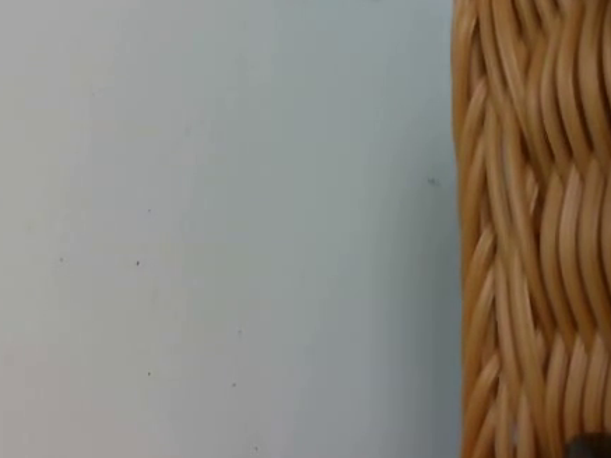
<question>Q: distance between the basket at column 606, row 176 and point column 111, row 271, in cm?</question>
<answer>15.0 centimetres</answer>
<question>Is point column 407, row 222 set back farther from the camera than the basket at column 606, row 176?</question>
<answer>yes</answer>
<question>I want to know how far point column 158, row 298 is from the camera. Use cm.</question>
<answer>24.6 centimetres</answer>
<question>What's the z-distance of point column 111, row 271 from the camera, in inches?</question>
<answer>9.4 inches</answer>
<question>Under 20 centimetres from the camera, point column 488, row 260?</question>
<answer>yes</answer>
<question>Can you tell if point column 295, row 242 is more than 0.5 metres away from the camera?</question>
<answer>no</answer>
